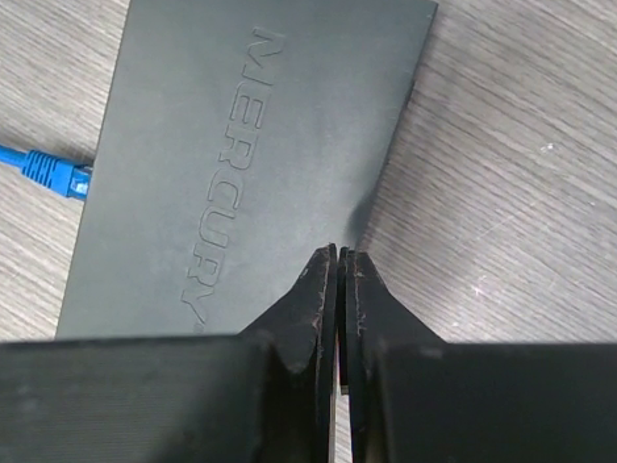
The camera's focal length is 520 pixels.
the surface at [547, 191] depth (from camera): 18.2cm
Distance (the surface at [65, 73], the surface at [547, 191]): 19.4cm
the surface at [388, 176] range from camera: 19.3cm
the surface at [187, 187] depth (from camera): 18.4cm
